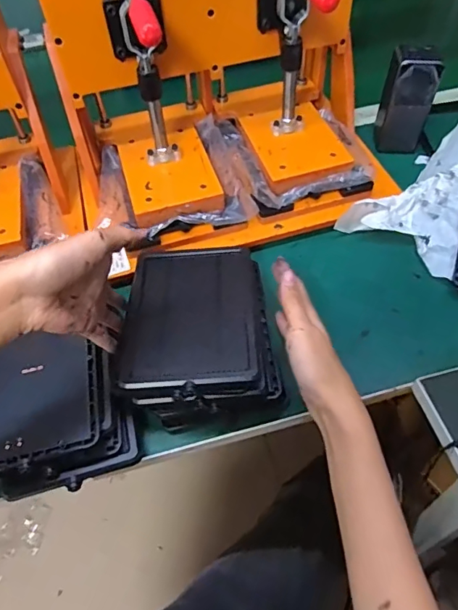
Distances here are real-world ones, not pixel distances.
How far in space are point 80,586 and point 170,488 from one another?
0.864ft

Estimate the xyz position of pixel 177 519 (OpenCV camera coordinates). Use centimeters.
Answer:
(-11.5, 47.4, 109.1)

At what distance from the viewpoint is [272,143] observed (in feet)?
1.917

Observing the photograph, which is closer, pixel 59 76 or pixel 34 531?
pixel 59 76

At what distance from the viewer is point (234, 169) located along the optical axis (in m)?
0.568

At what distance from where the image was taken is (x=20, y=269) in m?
0.310

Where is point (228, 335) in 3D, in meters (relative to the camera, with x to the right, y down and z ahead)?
(0.000, 0.026, 0.419)

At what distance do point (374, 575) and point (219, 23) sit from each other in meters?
0.524

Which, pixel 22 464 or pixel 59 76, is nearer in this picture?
pixel 22 464

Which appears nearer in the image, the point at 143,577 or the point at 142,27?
the point at 142,27

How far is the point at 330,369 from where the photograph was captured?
0.375 meters

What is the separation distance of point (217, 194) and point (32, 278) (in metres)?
0.273

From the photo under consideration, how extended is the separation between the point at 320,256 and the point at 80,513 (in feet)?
2.959

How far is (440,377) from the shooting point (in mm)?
444

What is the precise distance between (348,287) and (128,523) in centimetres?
85.7

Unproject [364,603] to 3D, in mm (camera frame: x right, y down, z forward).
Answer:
(89, 195, 326)

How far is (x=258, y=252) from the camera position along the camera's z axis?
53.6 cm

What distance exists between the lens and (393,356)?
47.4 centimetres

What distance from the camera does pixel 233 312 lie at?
43.4 centimetres

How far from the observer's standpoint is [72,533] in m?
1.103

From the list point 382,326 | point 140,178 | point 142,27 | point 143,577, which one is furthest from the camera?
point 143,577

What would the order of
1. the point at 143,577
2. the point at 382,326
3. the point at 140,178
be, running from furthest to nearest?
1. the point at 143,577
2. the point at 140,178
3. the point at 382,326

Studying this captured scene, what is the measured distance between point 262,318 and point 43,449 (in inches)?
8.87
